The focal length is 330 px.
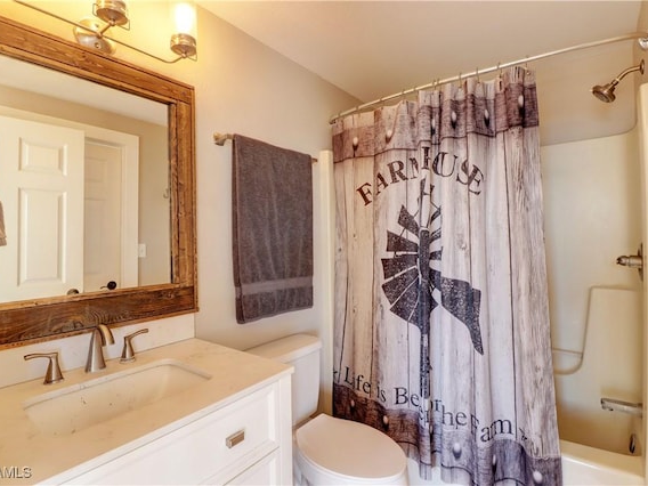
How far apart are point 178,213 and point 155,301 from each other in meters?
0.35

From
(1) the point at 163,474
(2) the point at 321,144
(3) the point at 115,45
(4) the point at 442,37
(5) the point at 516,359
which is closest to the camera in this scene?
(1) the point at 163,474

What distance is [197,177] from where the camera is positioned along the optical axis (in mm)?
1381

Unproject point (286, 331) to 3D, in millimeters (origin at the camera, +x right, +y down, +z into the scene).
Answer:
(-200, 473, 1758)

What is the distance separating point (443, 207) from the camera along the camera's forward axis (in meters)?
1.52

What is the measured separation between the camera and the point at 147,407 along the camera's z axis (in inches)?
30.8

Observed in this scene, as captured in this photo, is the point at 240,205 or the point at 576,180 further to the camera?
the point at 576,180

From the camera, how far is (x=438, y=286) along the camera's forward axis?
5.09ft

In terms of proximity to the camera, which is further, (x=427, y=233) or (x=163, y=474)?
(x=427, y=233)

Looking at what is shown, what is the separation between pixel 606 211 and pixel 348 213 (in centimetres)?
140

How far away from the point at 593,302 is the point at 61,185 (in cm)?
248

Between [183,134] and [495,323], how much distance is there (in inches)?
59.7

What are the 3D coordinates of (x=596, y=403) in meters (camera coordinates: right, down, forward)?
(1.46, 0.86, 1.80)

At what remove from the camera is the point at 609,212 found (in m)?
1.82

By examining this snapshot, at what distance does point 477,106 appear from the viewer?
4.89 ft

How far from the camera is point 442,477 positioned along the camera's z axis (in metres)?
1.51

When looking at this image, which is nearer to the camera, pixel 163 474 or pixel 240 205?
pixel 163 474

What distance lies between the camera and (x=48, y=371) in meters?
0.92

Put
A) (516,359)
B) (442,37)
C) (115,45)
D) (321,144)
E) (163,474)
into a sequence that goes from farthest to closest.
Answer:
(321,144) → (442,37) → (516,359) → (115,45) → (163,474)

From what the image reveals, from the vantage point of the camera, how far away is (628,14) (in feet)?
5.02

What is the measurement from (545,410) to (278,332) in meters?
1.20

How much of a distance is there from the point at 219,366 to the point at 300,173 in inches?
43.3

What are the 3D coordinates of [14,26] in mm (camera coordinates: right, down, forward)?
(-880, -614, 915)
